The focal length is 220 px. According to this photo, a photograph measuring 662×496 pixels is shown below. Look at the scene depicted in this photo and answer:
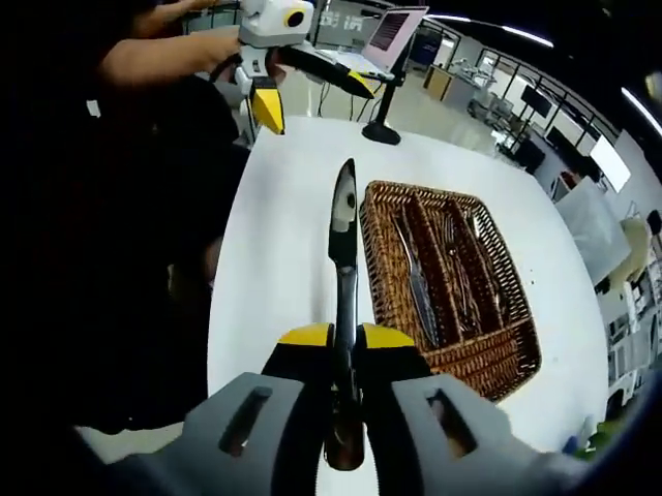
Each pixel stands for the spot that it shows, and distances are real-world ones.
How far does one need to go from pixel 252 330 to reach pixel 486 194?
61.1cm

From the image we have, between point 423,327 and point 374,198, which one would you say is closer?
point 423,327

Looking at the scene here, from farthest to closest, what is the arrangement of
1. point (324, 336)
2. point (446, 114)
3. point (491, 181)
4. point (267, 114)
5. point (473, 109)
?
1. point (473, 109)
2. point (446, 114)
3. point (491, 181)
4. point (267, 114)
5. point (324, 336)

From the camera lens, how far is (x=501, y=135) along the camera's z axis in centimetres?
381.7

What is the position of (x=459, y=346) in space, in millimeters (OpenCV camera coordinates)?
(133, 133, 199)

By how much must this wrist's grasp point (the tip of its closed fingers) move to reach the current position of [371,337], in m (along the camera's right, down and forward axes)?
(0.003, -0.003, -0.031)

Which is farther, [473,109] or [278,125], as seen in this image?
[473,109]

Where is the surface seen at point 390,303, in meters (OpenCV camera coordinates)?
(0.052, 0.079, 0.225)

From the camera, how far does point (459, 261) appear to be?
32.8cm

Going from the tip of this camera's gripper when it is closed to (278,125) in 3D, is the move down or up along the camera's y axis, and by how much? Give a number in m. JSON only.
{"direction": "up", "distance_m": 0.144}

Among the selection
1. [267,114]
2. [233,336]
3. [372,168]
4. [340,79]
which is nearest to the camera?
[267,114]

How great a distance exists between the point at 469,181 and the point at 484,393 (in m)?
0.51

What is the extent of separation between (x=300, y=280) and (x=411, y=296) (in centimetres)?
14.9

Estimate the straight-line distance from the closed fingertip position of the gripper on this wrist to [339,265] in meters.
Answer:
0.04

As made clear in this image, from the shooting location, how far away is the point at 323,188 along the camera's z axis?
377mm

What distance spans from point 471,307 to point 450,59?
22.098ft

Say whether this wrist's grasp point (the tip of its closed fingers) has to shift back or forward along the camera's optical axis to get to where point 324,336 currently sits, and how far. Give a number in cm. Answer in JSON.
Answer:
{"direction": "back", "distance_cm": 2.8}

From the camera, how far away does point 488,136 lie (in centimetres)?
361.0

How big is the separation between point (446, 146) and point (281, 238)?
0.60 meters

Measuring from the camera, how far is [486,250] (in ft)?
1.17

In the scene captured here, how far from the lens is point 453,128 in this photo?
3.19 m

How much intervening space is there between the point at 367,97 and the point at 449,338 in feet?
1.08

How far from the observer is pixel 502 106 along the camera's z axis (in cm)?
366.7

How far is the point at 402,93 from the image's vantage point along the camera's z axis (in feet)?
12.45

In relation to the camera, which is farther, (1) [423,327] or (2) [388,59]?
(2) [388,59]

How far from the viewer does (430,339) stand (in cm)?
23.9

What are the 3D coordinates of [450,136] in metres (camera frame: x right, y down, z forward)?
(1.660, -1.444, 2.878)
